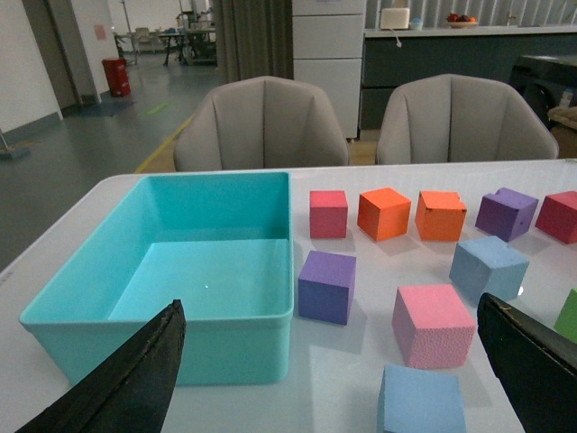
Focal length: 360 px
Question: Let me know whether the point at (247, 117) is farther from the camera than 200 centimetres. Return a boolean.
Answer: false

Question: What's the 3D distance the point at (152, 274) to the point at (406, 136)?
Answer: About 80.0 centimetres, straight-line.

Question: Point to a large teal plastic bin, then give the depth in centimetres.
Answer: (239, 346), 31.9 centimetres

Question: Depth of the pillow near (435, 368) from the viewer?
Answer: I don't see a pillow.

